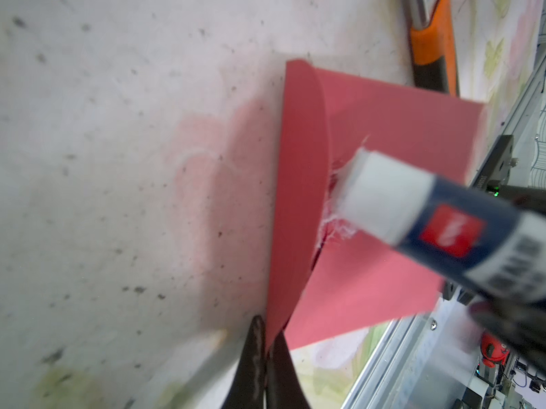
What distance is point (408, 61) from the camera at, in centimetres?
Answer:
12.8
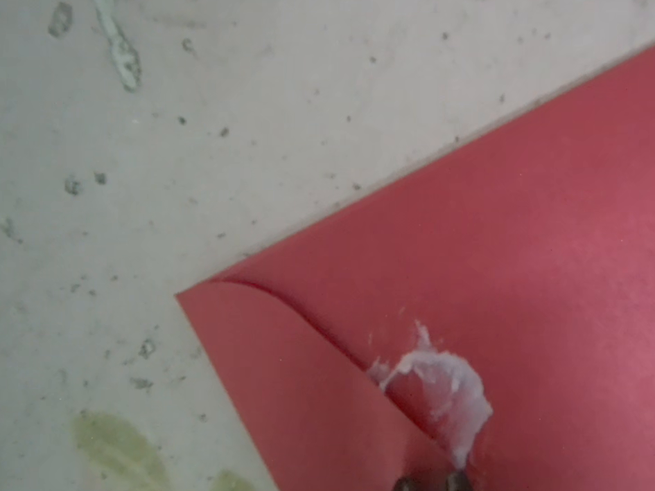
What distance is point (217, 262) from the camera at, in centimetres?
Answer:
10.3
